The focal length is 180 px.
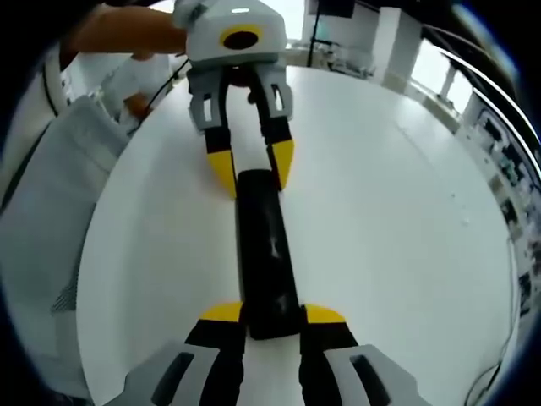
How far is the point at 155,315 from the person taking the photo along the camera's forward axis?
0.368ft

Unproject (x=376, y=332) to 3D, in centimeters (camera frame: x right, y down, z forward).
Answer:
(9.2, 10.2, 11.3)

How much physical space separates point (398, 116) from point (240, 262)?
1.784ft

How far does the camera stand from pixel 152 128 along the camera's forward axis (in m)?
0.250

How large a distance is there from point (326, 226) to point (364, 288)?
6.9 cm

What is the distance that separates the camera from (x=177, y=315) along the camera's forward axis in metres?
0.115

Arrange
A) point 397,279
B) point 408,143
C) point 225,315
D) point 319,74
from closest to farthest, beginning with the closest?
1. point 225,315
2. point 397,279
3. point 408,143
4. point 319,74

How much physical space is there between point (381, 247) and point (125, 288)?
25.7 cm

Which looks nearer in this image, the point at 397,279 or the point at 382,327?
the point at 382,327

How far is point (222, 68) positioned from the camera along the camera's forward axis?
0.115 metres

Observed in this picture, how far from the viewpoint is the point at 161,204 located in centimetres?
16.8

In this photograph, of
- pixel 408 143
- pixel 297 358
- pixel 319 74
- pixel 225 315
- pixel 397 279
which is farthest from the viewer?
pixel 319 74

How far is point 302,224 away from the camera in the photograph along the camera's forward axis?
164 mm

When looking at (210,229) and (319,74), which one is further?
(319,74)

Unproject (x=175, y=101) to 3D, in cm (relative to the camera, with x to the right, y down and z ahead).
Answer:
(-23.0, -27.5, 31.7)

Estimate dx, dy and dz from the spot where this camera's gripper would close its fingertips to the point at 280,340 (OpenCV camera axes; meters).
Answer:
(-0.005, 0.039, -0.015)

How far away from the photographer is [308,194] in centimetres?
18.2

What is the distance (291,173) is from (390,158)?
18.1cm

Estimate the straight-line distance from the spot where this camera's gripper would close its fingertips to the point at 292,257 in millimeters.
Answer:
29

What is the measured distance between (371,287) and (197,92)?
0.765 ft

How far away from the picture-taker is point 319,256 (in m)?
0.149

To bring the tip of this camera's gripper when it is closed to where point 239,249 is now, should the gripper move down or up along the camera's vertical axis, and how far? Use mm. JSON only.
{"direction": "up", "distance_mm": 27}

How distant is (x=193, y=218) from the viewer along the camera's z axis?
6.35 inches

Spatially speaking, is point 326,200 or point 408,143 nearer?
point 326,200

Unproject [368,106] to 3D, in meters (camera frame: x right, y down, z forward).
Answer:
(0.247, -0.282, 0.346)

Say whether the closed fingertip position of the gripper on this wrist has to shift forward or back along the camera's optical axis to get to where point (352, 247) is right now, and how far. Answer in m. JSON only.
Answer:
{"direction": "forward", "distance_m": 0.026}

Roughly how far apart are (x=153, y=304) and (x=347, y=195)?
0.222 m
